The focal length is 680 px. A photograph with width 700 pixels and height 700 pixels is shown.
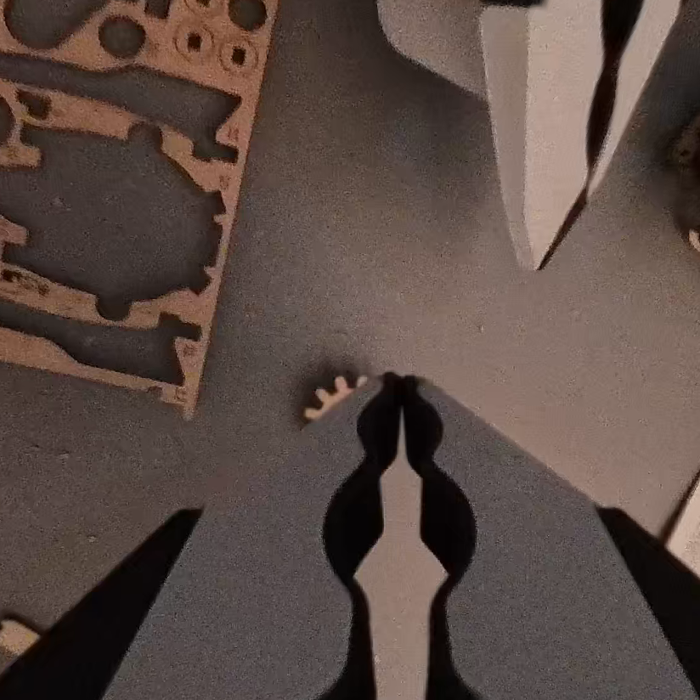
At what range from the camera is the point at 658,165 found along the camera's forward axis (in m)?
0.229

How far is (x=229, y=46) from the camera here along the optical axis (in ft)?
0.680

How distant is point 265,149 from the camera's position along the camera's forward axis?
0.702 ft

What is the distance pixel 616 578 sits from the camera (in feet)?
0.258

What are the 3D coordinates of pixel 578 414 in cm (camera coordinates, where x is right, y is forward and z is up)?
(8.0, 23.0, -2.4)

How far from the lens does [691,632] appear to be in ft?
0.230

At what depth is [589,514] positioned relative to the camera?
90 mm

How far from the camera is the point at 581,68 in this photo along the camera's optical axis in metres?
0.146

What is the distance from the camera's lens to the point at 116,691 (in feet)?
0.227

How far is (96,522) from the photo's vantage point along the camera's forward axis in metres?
0.213
